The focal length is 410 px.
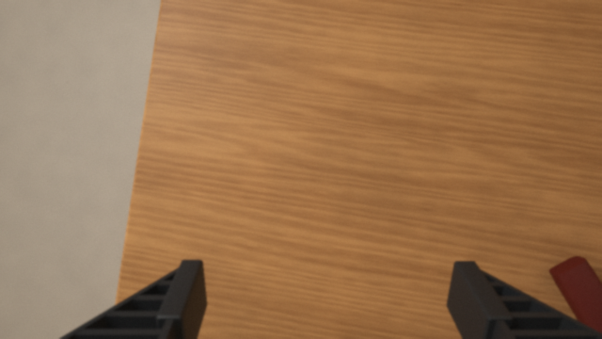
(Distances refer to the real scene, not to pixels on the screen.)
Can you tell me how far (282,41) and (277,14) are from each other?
0.042 ft

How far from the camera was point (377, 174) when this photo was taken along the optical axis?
181 millimetres

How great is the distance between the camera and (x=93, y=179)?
102.2cm

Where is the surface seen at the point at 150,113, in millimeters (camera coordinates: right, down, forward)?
(-70, -26, 191)

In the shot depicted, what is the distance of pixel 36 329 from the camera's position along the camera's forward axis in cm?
103.1

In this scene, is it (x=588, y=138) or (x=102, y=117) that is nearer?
(x=588, y=138)

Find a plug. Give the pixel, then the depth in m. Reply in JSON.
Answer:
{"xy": [580, 290], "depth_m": 0.164}

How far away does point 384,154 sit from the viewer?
0.594 feet

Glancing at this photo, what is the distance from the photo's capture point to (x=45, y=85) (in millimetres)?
1037

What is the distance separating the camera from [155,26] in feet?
3.33

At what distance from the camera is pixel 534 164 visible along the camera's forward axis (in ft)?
0.58

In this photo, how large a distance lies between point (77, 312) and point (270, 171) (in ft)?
3.48

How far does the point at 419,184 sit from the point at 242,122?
3.32 inches

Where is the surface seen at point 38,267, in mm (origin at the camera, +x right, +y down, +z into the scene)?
(-665, 249, 1032)

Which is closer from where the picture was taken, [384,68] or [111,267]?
[384,68]

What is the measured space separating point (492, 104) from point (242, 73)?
0.367 ft

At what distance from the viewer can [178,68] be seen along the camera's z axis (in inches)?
7.48
